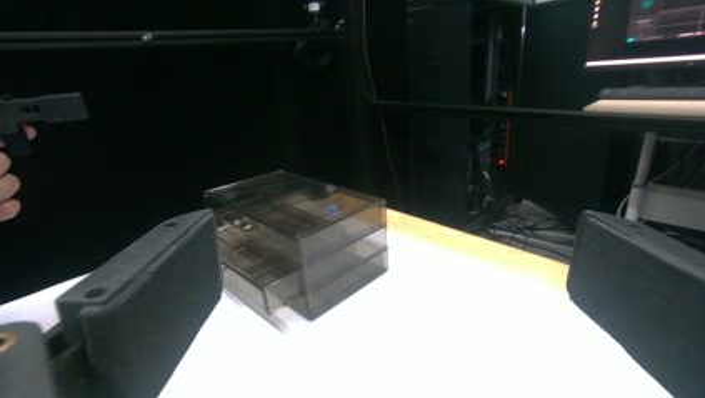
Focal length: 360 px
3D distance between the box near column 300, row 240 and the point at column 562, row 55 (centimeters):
183.9
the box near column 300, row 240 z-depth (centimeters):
36.5
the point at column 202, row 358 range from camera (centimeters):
36.4
